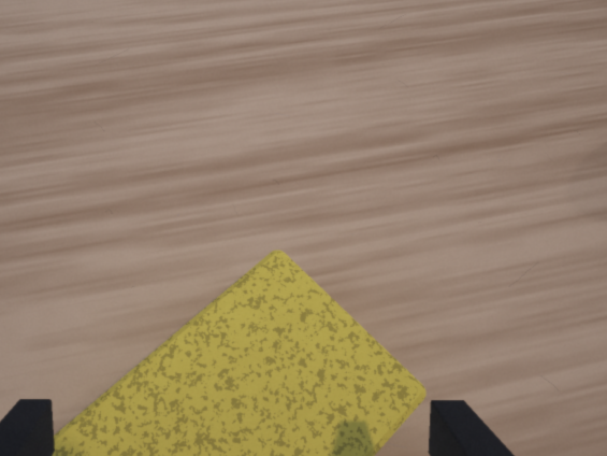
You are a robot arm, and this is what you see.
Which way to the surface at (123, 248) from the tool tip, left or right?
Measured against the claw, the surface at (123, 248) lies left.
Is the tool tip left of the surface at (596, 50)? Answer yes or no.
yes
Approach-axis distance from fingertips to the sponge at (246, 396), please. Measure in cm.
In the gripper's forward direction, the gap from the tips to the sponge at (246, 396) measures 4.3 centimeters.
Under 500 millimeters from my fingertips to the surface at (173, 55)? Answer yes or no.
yes
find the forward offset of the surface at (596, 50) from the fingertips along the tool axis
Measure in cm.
The approach depth from the fingertips to the surface at (596, 50) is about 21.1 centimeters.
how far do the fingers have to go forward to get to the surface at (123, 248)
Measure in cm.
Only counting the approach direction, the surface at (123, 248) is forward of the fingertip plane by 11.4 centimeters.
